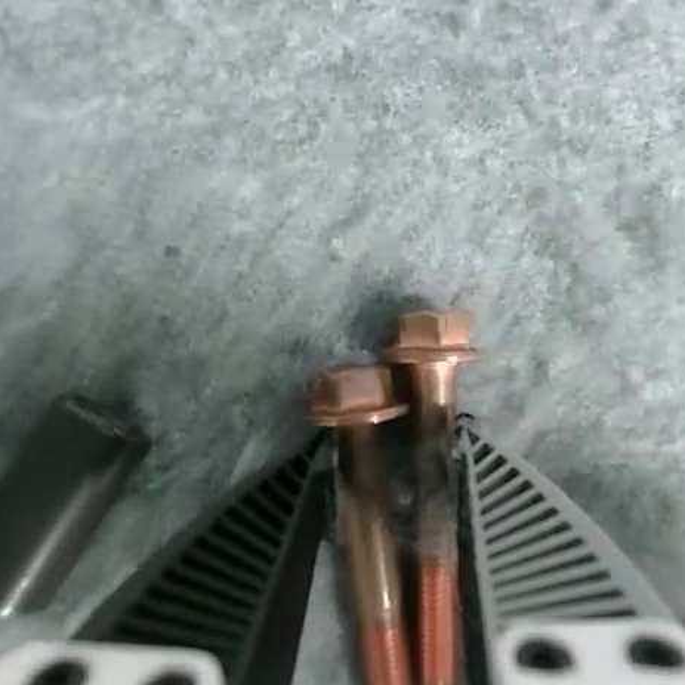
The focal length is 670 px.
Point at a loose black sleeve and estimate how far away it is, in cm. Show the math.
Pixel: (40, 503)
Edge pixels: (3, 475), (93, 534)
Span in pixels = sqrt((93 - 3)^2 + (534 - 475)^2) = 108 px
Real span: about 1.7 cm
Distance from the camera = focal length * real span / span in pixels = 670 * 1.7 / 108 = 10.5 cm
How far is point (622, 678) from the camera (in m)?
0.068
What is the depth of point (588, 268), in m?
0.135
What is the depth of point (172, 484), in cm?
12.0
